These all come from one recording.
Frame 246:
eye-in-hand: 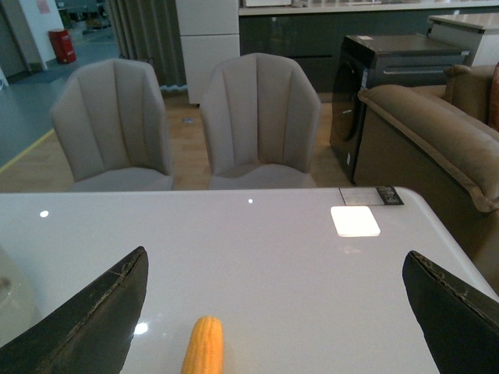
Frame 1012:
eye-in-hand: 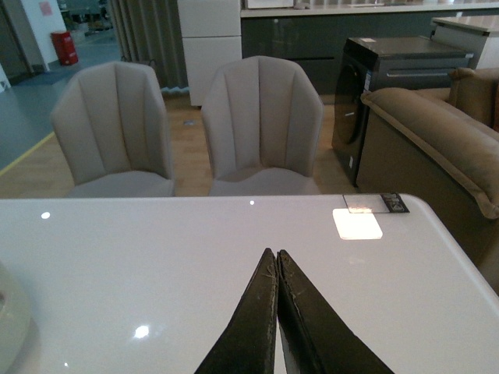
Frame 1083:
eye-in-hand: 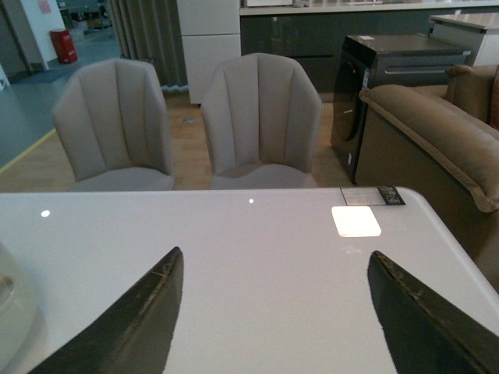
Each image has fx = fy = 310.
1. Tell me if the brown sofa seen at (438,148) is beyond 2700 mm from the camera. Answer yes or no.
no
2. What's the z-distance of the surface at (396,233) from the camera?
637 mm
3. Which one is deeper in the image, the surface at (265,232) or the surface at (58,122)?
the surface at (58,122)
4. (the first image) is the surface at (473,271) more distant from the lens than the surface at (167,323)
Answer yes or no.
yes
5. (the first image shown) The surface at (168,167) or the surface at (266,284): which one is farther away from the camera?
the surface at (168,167)
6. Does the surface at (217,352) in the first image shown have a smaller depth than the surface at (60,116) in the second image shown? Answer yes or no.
yes
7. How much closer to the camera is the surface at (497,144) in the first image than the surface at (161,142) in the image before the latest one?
250 mm
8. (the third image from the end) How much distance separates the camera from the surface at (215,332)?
397 mm
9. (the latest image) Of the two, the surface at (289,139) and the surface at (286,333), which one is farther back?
the surface at (289,139)
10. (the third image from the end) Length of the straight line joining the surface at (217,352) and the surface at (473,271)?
476 mm
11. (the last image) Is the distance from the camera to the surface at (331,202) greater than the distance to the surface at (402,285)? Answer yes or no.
yes
